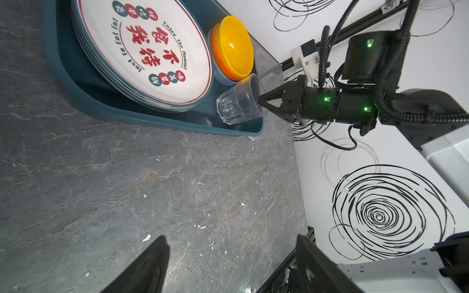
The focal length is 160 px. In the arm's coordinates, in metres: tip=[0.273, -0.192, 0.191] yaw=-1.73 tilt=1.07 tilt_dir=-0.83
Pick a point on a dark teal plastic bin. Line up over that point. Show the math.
Dark teal plastic bin: at (80, 74)
Spot straight below the gripper: (122, 221)
Offset right in the image ≈ -0.073 m
Offset up in the image ≈ 0.162 m
Image right, in the arm's axes = (cos(yaw), sin(yaw)) = (cos(-1.73), sin(-1.73)) = (-0.159, -0.987)
Image up, in the arm's axes = (-sin(yaw), cos(yaw)) = (0.987, -0.159)
Move = offset right · image right + offset up · image up = -0.073 · (-0.159, -0.987) + 0.162 · (0.987, -0.159) = (0.172, 0.046) m
Goal = tip + move = (0.273, -0.192) + (0.172, 0.046) = (0.445, -0.146) m
Length of the move = √(0.172² + 0.046²) = 0.178 m
Lined up before the move (within 0.02 m)? 0.178 ≥ 0.02, so no
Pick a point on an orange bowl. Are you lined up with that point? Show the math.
Orange bowl: at (233, 77)
Spot straight below the gripper: (122, 221)
Offset right in the image ≈ 0.150 m
Offset up in the image ≈ 0.262 m
Image right, in the arm's axes = (cos(yaw), sin(yaw)) = (cos(-1.73), sin(-1.73)) = (-0.159, -0.987)
Image up, in the arm's axes = (-sin(yaw), cos(yaw)) = (0.987, -0.159)
Move = offset right · image right + offset up · image up = 0.150 · (-0.159, -0.987) + 0.262 · (0.987, -0.159) = (0.235, -0.190) m
Goal = tip + move = (0.273, -0.192) + (0.235, -0.190) = (0.508, -0.382) m
Length of the move = √(0.235² + (-0.190)²) = 0.302 m
Lined up (within 0.02 m)? 0.302 ≥ 0.02, so no
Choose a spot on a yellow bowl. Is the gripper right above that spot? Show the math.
Yellow bowl: at (232, 36)
Spot straight below the gripper: (122, 221)
Offset right in the image ≈ 0.136 m
Offset up in the image ≈ 0.353 m
Image right, in the arm's axes = (cos(yaw), sin(yaw)) = (cos(-1.73), sin(-1.73)) = (-0.159, -0.987)
Image up, in the arm's axes = (-sin(yaw), cos(yaw)) = (0.987, -0.159)
Move = offset right · image right + offset up · image up = 0.136 · (-0.159, -0.987) + 0.353 · (0.987, -0.159) = (0.327, -0.190) m
Goal = tip + move = (0.273, -0.192) + (0.327, -0.190) = (0.600, -0.382) m
Length of the move = √(0.327² + (-0.190)²) = 0.378 m
Lined up (within 0.02 m)? 0.378 ≥ 0.02, so no
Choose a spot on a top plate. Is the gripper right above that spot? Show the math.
Top plate: at (147, 38)
Spot straight below the gripper: (122, 221)
Offset right in the image ≈ -0.016 m (measured in the arm's xy plane; from this camera angle, the point appears right of the landing spot)
Offset up in the image ≈ 0.246 m
Image right, in the arm's axes = (cos(yaw), sin(yaw)) = (cos(-1.73), sin(-1.73)) = (-0.159, -0.987)
Image up, in the arm's axes = (-sin(yaw), cos(yaw)) = (0.987, -0.159)
Move = offset right · image right + offset up · image up = -0.016 · (-0.159, -0.987) + 0.246 · (0.987, -0.159) = (0.245, -0.023) m
Goal = tip + move = (0.273, -0.192) + (0.245, -0.023) = (0.518, -0.215) m
Length of the move = √(0.245² + (-0.023)²) = 0.246 m
Lined up (within 0.02 m)? 0.246 ≥ 0.02, so no
